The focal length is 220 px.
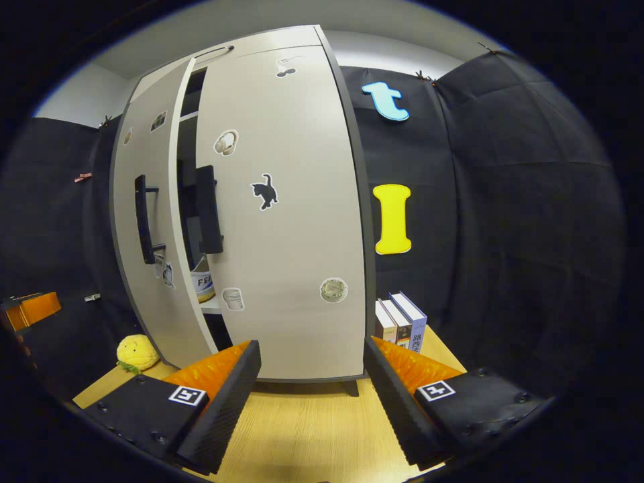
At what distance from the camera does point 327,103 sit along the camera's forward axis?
265 mm

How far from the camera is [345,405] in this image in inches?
14.44

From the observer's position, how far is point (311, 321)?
319 millimetres

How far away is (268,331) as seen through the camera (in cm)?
32.1

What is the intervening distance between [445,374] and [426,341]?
663 mm

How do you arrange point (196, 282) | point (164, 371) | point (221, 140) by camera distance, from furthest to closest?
point (164, 371) → point (196, 282) → point (221, 140)

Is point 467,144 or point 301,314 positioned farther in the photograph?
point 467,144

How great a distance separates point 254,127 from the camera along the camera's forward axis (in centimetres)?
26.6

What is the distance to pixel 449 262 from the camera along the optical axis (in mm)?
799

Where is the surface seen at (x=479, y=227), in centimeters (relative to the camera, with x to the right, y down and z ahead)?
(62.2, -6.9, 67.1)

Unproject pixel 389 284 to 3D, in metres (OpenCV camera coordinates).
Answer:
(0.258, 0.184, 0.767)

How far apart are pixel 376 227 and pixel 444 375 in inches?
27.01

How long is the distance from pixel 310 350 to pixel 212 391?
11.84 inches

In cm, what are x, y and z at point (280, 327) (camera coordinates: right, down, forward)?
(-6.7, 16.1, 32.0)

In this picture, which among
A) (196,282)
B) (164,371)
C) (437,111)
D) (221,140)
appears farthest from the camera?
(437,111)

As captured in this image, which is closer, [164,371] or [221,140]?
[221,140]

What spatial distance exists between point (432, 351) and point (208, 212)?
2.368 feet

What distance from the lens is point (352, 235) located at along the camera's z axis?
11.80 inches

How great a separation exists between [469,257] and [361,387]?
0.686m

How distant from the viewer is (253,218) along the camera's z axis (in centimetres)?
28.6

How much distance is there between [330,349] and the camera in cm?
33.2

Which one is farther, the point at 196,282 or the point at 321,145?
the point at 196,282

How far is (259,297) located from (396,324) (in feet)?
0.905
